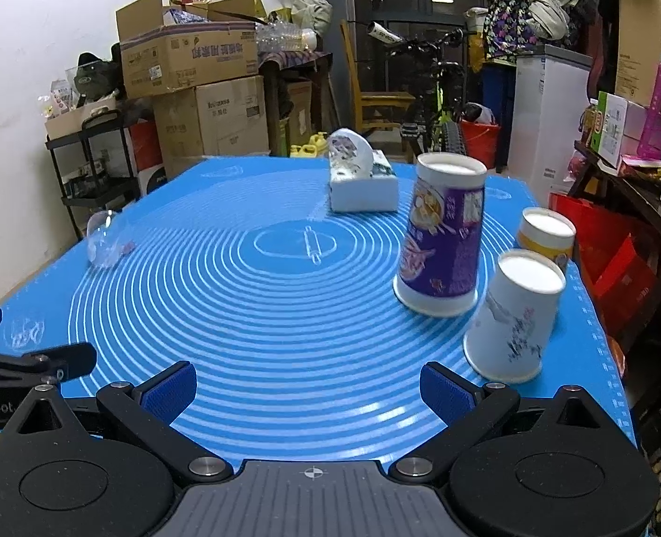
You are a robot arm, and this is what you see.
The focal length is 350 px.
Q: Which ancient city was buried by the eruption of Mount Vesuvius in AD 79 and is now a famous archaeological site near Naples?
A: The city was Pompeii.
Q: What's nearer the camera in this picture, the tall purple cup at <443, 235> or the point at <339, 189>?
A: the tall purple cup at <443, 235>
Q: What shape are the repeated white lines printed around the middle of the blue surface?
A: Concentric circles
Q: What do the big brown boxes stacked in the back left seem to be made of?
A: They seem to be made of cardboard.
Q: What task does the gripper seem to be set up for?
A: It seems to be set up for picking up or moving the cups on the table.
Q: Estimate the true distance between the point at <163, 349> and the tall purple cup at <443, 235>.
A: 0.241 m
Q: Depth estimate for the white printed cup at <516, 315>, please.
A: 0.201 m
